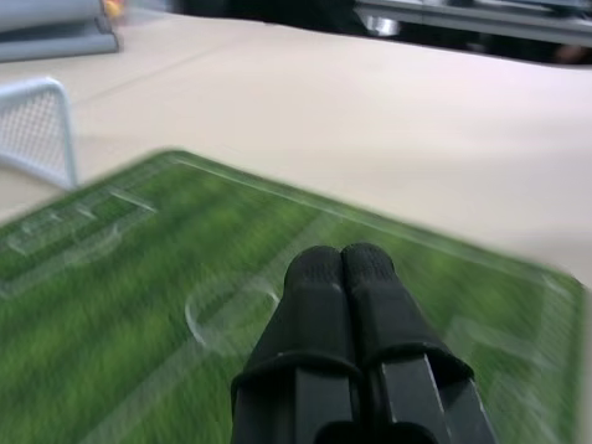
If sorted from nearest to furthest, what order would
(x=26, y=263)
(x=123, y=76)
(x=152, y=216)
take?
(x=26, y=263) → (x=152, y=216) → (x=123, y=76)

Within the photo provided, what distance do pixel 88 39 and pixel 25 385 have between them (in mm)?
444

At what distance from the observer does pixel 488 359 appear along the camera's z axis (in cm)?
16.8

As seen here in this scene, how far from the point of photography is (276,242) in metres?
0.230

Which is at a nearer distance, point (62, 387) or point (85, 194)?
point (62, 387)

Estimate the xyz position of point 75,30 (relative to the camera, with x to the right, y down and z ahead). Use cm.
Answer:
(-22.0, -19.1, 49.6)

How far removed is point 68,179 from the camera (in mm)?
271

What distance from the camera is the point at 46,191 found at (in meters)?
0.266

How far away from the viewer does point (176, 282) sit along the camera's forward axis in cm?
20.1

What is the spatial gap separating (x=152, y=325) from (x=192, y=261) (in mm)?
42

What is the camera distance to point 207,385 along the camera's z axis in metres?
0.155

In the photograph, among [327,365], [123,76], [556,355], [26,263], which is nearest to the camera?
[327,365]

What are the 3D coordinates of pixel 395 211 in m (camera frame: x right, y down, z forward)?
(0.053, -0.005, 0.261)

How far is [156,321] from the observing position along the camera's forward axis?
18.0 cm

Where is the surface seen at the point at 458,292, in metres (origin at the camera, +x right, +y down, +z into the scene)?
(0.068, 0.029, 0.201)

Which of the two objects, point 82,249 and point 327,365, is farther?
point 82,249

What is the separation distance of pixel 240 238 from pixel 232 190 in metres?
0.049

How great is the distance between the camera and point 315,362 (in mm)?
62

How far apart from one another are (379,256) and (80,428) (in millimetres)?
104

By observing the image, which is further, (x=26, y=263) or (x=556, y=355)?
(x=26, y=263)

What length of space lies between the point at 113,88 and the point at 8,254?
28.7 cm

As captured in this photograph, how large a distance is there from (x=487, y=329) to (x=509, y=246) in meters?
0.068

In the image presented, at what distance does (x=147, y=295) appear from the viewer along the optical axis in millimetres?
192
